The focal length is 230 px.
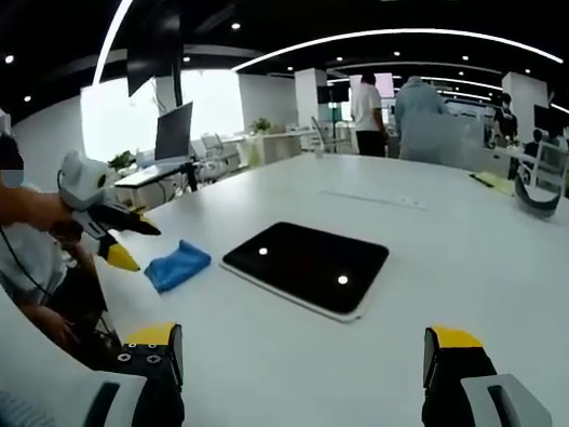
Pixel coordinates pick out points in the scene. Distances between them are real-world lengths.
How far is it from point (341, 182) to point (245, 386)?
63.9cm

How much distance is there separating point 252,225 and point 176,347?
1.304 feet

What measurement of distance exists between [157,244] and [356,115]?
252.3 cm

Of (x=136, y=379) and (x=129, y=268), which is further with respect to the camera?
(x=129, y=268)

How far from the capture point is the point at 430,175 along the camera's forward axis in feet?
2.365

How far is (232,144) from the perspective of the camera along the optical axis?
4.432 meters

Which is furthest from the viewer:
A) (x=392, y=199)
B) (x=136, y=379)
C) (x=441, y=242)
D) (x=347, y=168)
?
(x=347, y=168)

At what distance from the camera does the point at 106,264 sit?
0.385 meters

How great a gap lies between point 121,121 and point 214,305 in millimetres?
4491

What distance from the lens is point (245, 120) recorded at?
5208 millimetres

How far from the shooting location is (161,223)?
565 millimetres

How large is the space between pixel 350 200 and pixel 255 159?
13.034 feet

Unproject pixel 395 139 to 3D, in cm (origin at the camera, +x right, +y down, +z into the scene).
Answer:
(134.9, -91.7, 245.1)

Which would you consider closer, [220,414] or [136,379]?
[136,379]

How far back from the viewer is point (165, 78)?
3577 mm

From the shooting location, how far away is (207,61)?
158.15 inches

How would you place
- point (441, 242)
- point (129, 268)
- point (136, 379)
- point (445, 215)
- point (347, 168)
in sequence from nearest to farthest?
point (136, 379), point (129, 268), point (441, 242), point (445, 215), point (347, 168)

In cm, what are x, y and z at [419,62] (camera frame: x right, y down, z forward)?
(316.6, -369.9, 383.8)

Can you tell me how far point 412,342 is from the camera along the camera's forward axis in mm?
176

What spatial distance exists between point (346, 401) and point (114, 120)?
15.357 ft

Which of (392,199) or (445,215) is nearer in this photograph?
(445,215)

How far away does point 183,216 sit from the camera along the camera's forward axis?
58.6cm

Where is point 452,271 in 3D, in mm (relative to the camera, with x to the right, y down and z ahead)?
(243, 81, 255)
